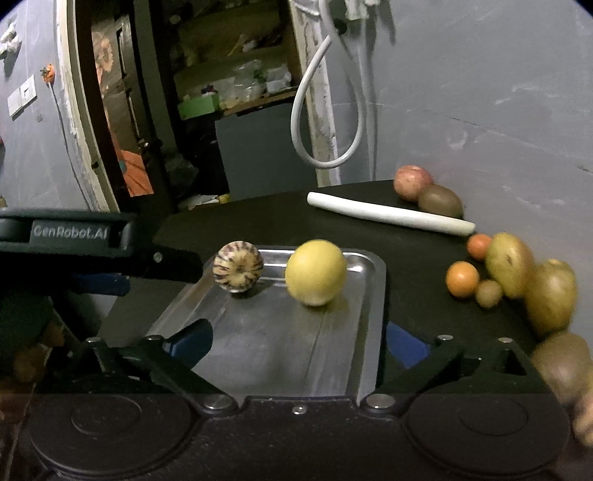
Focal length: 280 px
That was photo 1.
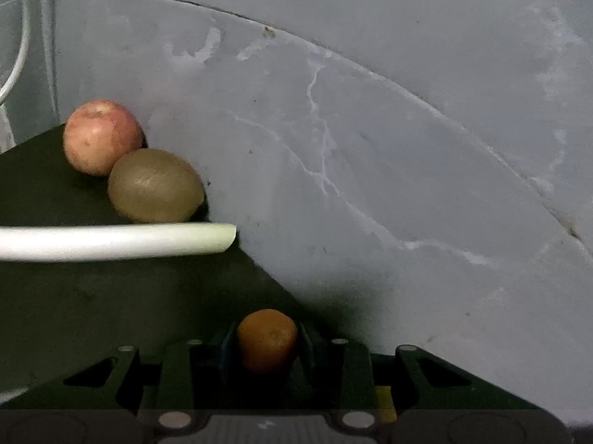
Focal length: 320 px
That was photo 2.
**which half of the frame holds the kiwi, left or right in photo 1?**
Right

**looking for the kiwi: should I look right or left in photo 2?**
Left

